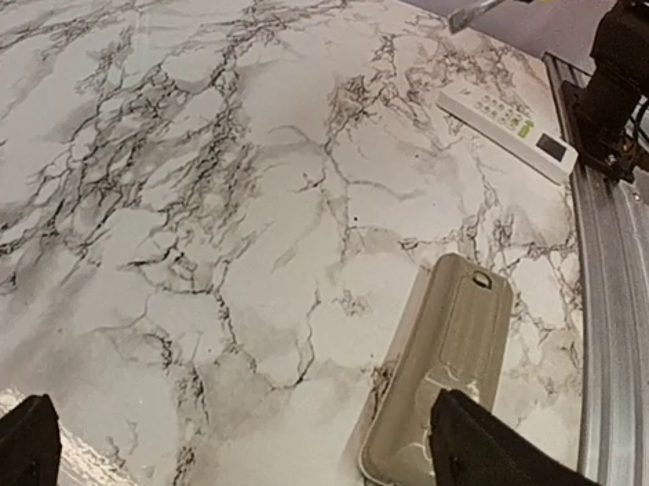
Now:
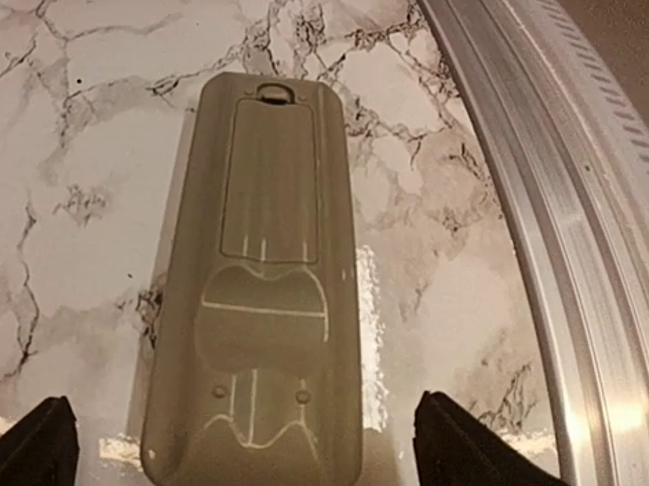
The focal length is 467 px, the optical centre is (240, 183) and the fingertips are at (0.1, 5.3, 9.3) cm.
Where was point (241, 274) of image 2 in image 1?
[445, 373]
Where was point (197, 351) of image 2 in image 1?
[415, 403]
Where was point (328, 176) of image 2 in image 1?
[497, 338]
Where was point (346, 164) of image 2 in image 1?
[506, 334]
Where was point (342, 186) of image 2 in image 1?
[501, 346]
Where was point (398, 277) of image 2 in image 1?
[512, 407]
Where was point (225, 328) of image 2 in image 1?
[433, 395]
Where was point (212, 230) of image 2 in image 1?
[435, 346]
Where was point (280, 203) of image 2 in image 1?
[471, 344]
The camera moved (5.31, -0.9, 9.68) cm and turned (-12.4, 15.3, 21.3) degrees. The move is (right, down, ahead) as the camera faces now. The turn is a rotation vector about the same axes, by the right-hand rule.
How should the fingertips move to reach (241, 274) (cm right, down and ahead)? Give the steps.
Match in image 1: (445, 373)
Lens distortion: too large to triangulate
Depth by eye ≈ 10.7 cm
Right of the camera = (x - centre x) * depth / focal length = (241 - 240) * 10.7 / 467 = 0.0 cm
Down from the camera = (y - centre y) * depth / focal length = (274 - 183) * 10.7 / 467 = 2.1 cm
Offset = (right, down, depth) - fingertips = (0.0, 2.1, 10.7) - (0.1, 5.3, 9.3) = (-0.1, -3.2, 1.4) cm
Is that point where the fingertips would close? no
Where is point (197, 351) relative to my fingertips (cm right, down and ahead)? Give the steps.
Match in image 1: (415, 403)
Lens distortion: too large to triangulate
Depth by eye ≈ 9.6 cm
Right of the camera ≈ -0.9 cm
Down from the camera ≈ 3.6 cm
Offset = (right, down, depth) - fingertips = (-0.9, 3.6, 9.6) - (0.1, 5.3, 9.3) = (-1.0, -1.7, 0.3) cm
Is that point where the fingertips would close? maybe
